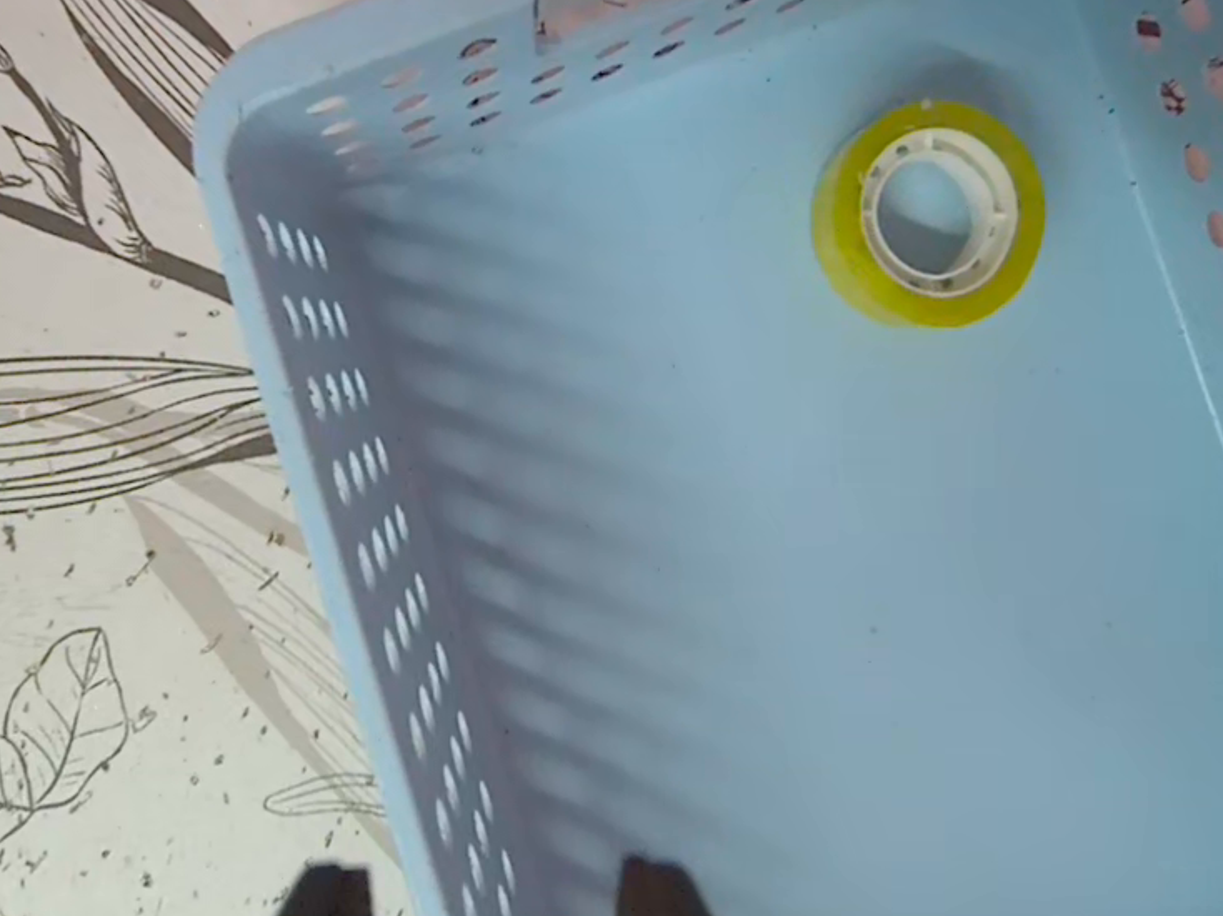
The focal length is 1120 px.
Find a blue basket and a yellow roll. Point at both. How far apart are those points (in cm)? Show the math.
Blue basket: pixel (1102, 643), depth ≈ 27.0 cm
Yellow roll: pixel (935, 290), depth ≈ 25.8 cm
Difference across the image ≈ 9.1 cm
Depth difference = 27.0 − 25.8 = 1.2 cm
Total distance = √(difference across the image² + depth difference²) = √(9.1² + 1.2²) = 9.2 cm
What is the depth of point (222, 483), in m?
0.275
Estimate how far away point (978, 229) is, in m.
0.265
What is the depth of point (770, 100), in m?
0.278
